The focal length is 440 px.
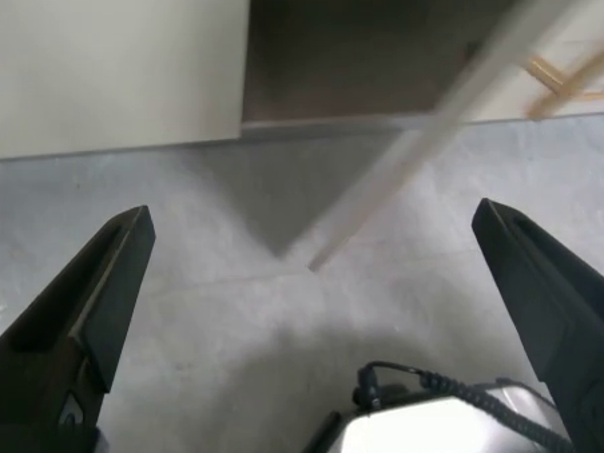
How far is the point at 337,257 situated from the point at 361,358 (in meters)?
0.183

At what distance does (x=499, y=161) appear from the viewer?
0.931 meters

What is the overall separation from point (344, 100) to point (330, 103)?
23 millimetres

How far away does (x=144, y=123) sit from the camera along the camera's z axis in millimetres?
622

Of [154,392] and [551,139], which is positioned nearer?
[154,392]

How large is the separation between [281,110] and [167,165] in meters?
0.243

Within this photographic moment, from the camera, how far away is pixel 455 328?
2.620 feet

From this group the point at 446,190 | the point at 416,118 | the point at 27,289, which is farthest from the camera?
the point at 446,190

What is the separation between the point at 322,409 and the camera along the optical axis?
2.328 ft

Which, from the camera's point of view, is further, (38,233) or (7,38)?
(38,233)

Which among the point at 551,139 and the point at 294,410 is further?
the point at 551,139

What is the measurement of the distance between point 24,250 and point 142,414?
12.70 inches

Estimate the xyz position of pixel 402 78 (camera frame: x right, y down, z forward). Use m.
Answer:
(0.165, -0.246, 0.732)

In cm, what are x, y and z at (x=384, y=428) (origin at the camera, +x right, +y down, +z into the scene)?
(9.4, 23.4, 50.2)

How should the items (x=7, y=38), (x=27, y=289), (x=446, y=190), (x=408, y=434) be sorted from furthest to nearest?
(x=446, y=190) → (x=27, y=289) → (x=408, y=434) → (x=7, y=38)

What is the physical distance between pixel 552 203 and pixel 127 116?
83.8 cm

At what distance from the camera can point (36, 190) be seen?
0.713 meters

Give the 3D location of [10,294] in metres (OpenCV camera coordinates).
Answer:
(-0.454, 0.106, 0.649)

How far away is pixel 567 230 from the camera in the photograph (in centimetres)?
91.2

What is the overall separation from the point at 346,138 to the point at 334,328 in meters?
0.377

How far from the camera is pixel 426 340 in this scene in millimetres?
782

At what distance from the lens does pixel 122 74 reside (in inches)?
20.26

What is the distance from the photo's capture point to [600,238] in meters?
0.923
